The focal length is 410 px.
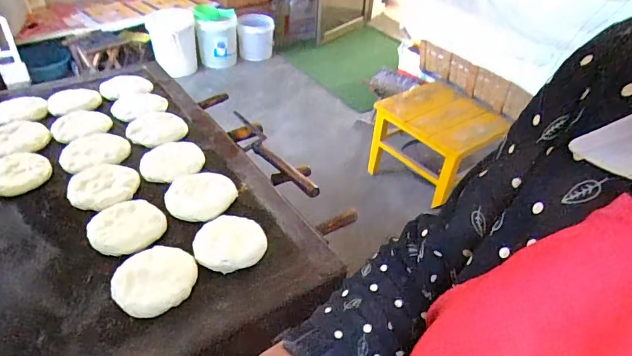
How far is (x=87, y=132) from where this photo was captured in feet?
2.972

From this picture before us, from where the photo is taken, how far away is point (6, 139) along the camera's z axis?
35.56 inches

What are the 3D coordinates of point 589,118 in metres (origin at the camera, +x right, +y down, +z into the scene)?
(0.132, -0.029, 0.199)

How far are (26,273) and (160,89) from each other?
63.2 cm

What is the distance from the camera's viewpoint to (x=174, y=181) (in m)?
0.800

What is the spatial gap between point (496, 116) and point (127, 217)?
1.734 m

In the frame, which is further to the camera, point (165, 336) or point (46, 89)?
point (46, 89)

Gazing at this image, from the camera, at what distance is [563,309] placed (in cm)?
18.3

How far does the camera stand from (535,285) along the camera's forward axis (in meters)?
0.198

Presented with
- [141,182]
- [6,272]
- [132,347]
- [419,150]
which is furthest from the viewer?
[419,150]

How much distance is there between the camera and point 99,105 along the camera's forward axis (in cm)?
105.5

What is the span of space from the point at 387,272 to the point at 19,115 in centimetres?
101.3

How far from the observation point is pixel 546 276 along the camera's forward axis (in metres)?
0.193

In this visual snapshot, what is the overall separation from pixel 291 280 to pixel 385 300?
334 mm

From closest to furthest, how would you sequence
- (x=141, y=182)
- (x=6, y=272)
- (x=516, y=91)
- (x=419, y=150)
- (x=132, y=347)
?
(x=132, y=347)
(x=6, y=272)
(x=141, y=182)
(x=516, y=91)
(x=419, y=150)

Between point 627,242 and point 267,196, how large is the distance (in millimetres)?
666

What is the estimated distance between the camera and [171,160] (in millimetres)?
833

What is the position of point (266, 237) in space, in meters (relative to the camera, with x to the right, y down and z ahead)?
(-0.083, 0.101, 0.704)

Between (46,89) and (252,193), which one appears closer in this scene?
(252,193)

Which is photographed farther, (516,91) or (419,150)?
(419,150)

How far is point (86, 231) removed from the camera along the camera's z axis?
69.4 cm

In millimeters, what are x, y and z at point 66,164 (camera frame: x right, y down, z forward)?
(-501, -27, 830)

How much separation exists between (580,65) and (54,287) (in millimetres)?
704
